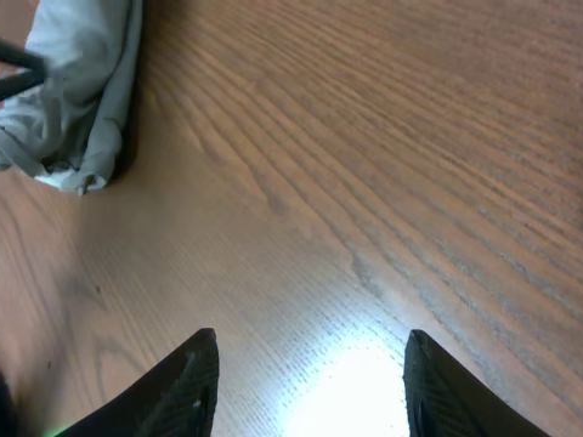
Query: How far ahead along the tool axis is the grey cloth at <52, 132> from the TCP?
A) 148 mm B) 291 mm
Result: B) 291 mm
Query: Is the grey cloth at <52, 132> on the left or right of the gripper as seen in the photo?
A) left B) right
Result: A) left
